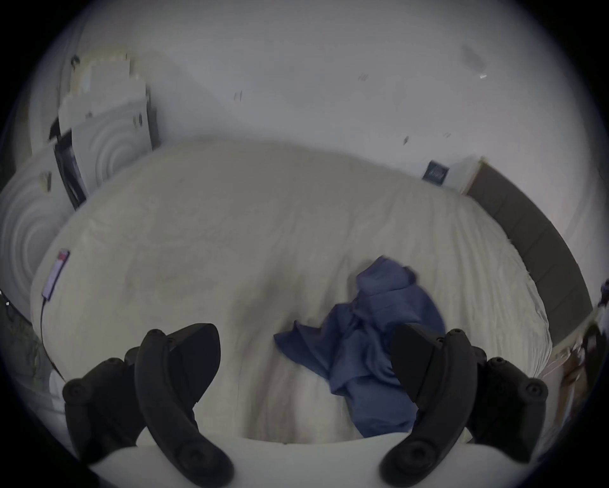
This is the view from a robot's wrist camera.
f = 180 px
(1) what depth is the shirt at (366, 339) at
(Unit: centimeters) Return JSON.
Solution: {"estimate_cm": 18.4}
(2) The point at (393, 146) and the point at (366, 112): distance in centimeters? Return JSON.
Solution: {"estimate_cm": 25.8}
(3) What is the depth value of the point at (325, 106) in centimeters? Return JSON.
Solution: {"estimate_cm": 76.9}
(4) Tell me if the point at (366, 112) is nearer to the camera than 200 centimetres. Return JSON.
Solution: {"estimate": true}
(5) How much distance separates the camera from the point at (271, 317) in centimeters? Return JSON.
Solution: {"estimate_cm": 24.1}
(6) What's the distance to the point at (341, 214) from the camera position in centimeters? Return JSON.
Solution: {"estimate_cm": 43.5}
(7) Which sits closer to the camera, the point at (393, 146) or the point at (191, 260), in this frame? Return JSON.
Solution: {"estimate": "point at (191, 260)"}
